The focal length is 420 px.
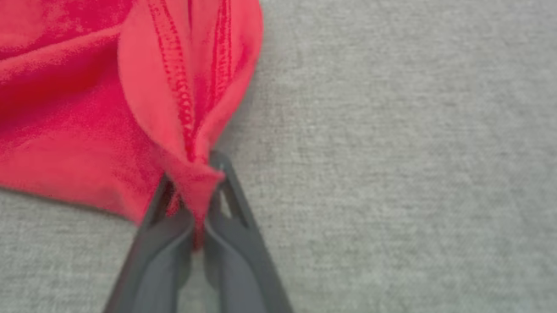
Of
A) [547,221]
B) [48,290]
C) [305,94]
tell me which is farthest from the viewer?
[305,94]

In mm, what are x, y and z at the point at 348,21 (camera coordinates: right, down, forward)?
(26, -52, 163)

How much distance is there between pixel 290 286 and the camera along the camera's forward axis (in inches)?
4.03

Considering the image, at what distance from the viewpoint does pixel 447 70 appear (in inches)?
5.87

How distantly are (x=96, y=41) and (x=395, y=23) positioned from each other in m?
0.11

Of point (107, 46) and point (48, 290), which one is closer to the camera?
point (48, 290)

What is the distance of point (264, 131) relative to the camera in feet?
0.42

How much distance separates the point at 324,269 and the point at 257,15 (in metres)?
0.08

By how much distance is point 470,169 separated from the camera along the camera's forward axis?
0.13m

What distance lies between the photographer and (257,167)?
0.12m

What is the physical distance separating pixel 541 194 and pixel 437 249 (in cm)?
3.5

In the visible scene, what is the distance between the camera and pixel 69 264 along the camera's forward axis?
0.328ft

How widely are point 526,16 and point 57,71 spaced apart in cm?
17.1

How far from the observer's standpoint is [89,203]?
107mm

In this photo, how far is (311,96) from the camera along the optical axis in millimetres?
138

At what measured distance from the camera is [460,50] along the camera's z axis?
0.512 ft

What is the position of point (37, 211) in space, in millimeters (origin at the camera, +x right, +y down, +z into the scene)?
(-68, 16, 107)

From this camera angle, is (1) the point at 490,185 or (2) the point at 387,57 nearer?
(1) the point at 490,185

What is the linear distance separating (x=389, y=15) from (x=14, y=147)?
0.468 feet

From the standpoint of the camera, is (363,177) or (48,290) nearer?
(48,290)

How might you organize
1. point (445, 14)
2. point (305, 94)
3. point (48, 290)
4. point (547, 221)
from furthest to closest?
point (445, 14)
point (305, 94)
point (547, 221)
point (48, 290)

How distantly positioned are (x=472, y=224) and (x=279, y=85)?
0.224ft

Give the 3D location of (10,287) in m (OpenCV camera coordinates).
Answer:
(-0.068, 0.034, 0.095)
